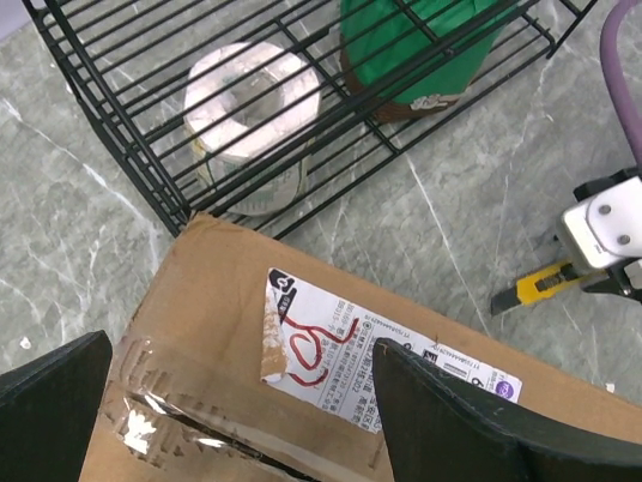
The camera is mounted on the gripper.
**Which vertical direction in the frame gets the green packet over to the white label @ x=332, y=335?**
down

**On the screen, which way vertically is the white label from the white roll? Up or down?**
down

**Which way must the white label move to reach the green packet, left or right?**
right

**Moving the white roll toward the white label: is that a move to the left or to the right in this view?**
right

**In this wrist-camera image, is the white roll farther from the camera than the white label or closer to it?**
farther

